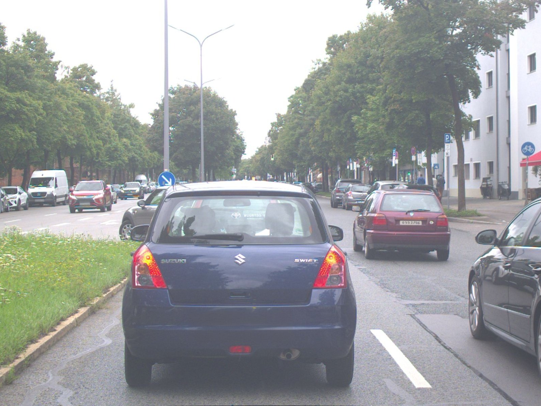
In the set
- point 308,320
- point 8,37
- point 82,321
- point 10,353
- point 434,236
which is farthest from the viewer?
point 8,37

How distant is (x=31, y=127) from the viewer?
6880 cm

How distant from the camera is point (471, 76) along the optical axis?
45.1 m

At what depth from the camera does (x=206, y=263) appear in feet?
26.0

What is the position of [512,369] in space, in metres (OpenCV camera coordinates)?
(1.94, 1.32, 9.31)

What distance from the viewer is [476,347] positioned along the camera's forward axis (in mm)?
10630

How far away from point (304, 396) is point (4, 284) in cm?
675

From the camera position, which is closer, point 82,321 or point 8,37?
point 82,321

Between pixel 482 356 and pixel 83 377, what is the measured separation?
3.53 meters

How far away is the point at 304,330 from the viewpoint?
310 inches

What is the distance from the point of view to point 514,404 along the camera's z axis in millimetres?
7907

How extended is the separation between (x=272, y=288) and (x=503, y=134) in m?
67.8

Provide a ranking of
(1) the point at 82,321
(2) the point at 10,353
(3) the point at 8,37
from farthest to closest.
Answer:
1. (3) the point at 8,37
2. (1) the point at 82,321
3. (2) the point at 10,353

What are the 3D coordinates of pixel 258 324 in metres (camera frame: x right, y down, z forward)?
(-0.08, 0.82, 7.84)

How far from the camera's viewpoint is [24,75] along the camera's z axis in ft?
233

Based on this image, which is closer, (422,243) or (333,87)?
(422,243)

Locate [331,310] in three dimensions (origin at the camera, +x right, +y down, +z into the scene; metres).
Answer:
(0.41, 0.73, 7.88)

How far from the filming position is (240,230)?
8.30 metres

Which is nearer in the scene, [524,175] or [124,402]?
[124,402]

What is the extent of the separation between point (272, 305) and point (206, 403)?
2.62ft

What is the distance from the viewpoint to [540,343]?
888cm

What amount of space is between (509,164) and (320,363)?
66478mm

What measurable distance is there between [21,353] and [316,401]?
247 cm
